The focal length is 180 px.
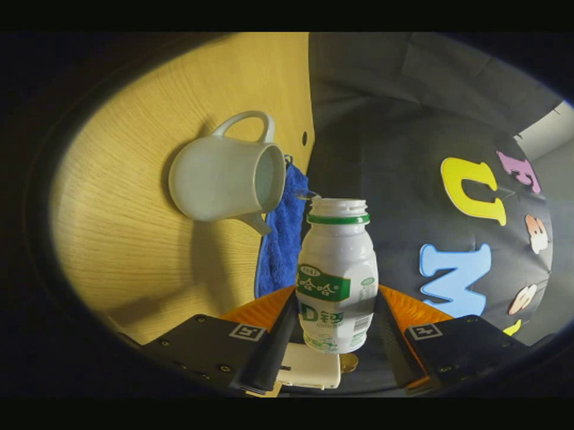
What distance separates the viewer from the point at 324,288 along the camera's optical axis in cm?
9.9

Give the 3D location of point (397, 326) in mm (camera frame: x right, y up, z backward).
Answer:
(56, -68, -64)

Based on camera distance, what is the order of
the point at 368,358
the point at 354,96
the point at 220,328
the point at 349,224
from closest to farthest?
the point at 220,328, the point at 349,224, the point at 368,358, the point at 354,96

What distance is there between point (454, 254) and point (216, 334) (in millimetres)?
591

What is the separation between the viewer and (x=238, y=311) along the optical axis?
0.320ft

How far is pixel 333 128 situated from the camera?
57.2 centimetres

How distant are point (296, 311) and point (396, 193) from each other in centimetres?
48.3

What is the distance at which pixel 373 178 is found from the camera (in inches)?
19.32

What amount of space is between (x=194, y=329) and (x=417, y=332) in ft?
0.367

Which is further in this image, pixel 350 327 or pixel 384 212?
pixel 384 212

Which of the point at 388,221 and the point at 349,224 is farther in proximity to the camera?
the point at 388,221

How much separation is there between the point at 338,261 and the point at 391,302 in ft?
0.176

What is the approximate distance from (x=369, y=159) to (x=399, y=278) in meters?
0.419

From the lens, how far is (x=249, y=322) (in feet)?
0.277

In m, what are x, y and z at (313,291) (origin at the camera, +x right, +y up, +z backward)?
(0.015, -0.055, -0.104)

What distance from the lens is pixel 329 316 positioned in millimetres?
100

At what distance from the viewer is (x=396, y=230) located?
42.7 cm

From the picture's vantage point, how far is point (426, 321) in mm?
59

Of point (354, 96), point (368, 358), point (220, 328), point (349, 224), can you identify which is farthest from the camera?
point (354, 96)

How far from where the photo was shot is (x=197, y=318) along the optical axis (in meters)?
0.075

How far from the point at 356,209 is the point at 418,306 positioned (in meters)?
0.085

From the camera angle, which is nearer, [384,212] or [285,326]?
[285,326]

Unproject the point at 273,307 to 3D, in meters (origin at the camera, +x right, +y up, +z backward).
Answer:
(-0.012, -0.068, -0.105)
